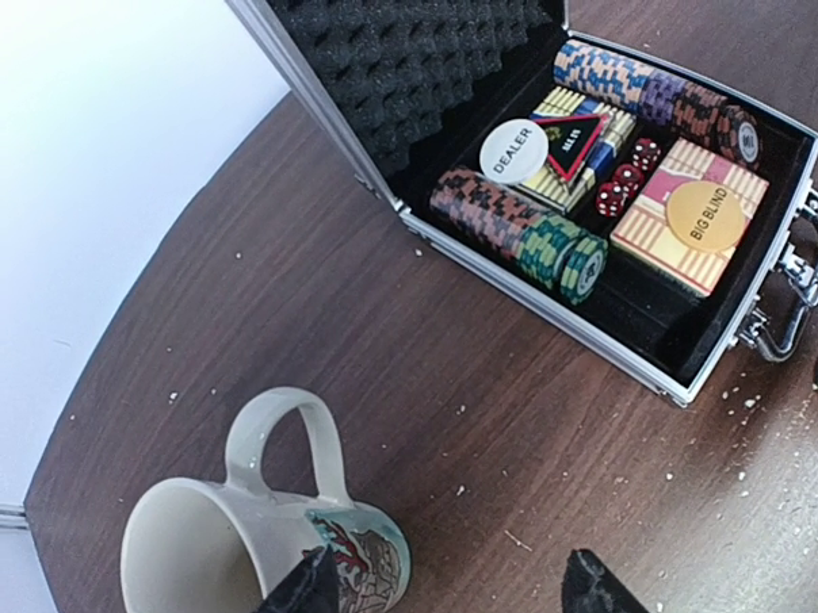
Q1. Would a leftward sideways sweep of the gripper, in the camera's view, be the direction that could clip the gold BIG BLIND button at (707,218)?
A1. no

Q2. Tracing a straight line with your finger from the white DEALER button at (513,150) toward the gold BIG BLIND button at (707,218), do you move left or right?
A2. right

